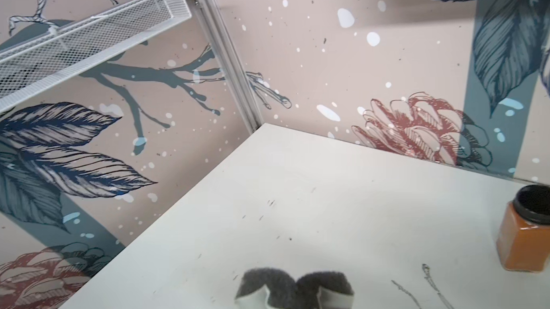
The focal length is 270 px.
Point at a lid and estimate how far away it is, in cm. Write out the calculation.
Pixel: (540, 204)
Opposite edges: (534, 222), (545, 186)
Apparent span = √((545 − 534)² + (222 − 186)²) = 38 px
Real span ≈ 4.1 cm
Depth = focal length × real span ÷ apparent span = 270 × 4.1 ÷ 38 = 29.1 cm
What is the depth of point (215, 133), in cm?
76.0
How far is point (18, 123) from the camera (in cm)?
46.4
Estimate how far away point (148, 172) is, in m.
0.645
